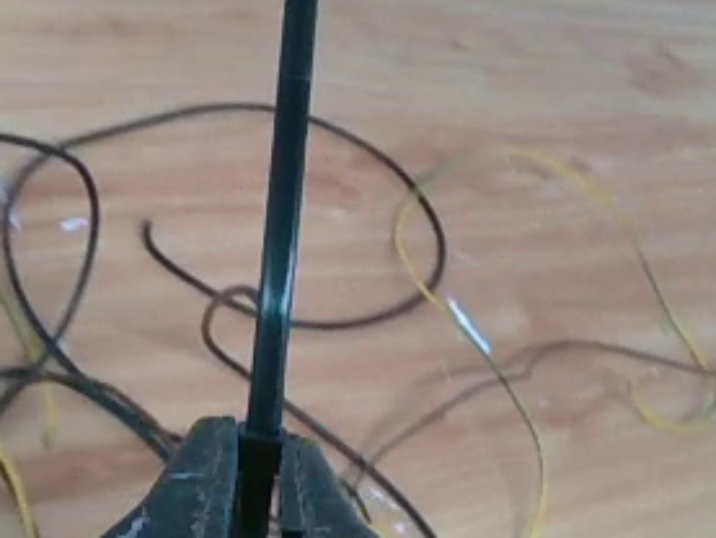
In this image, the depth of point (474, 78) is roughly 49.3 centimeters.
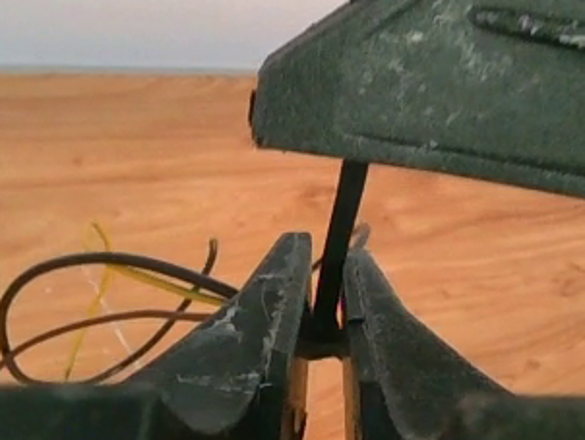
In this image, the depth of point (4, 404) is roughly 3.5 centimeters.
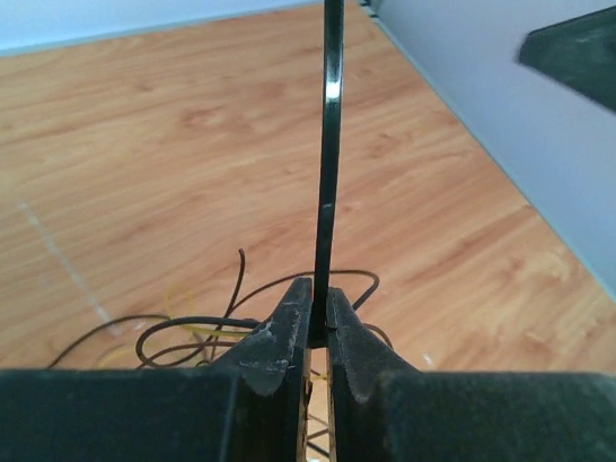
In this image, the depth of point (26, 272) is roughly 39.5 centimeters.
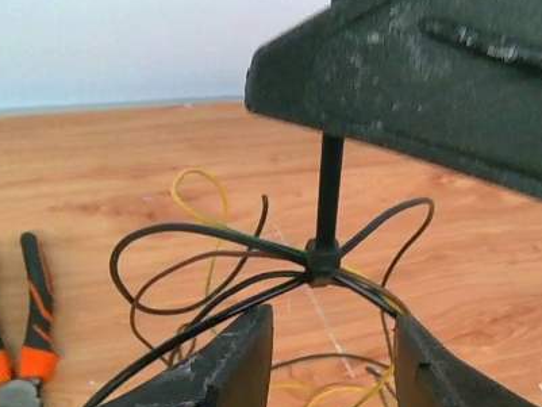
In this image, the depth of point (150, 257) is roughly 48.3 centimeters.
